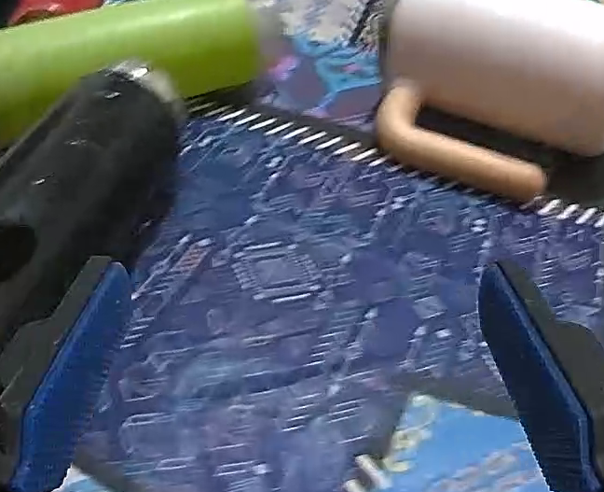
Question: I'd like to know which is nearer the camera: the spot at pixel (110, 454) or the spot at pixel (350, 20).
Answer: the spot at pixel (110, 454)

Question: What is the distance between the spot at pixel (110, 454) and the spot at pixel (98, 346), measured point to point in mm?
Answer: Close to 98 mm.

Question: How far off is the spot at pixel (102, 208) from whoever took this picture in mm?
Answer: Around 210 mm.

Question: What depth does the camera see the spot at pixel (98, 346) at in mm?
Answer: I'd estimate 102 mm.

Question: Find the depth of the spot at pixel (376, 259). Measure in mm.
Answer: Looks like 250 mm.

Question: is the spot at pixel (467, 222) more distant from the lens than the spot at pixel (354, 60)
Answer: no

